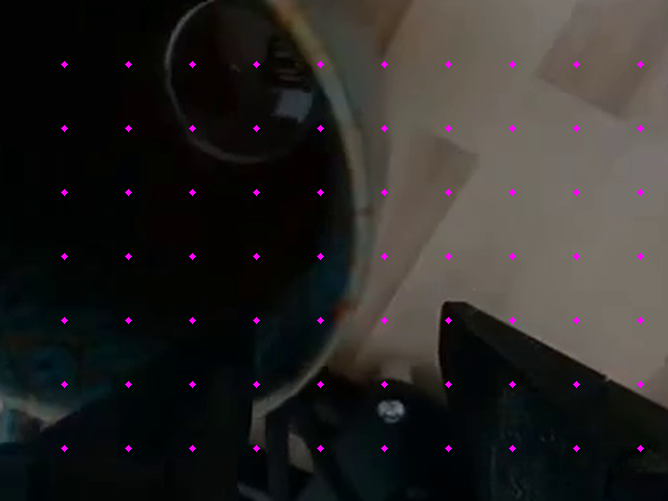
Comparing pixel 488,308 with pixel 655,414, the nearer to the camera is pixel 655,414.
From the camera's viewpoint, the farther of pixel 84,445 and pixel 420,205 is pixel 420,205.
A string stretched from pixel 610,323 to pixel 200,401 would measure 17.7 cm.
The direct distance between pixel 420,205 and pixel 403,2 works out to 6.3 cm.
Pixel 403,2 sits 17.5 cm from the camera.
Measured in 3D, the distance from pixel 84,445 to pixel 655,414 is 6.0 cm.
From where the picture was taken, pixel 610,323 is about 21.1 cm away.
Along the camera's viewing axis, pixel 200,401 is 7.0 cm out.
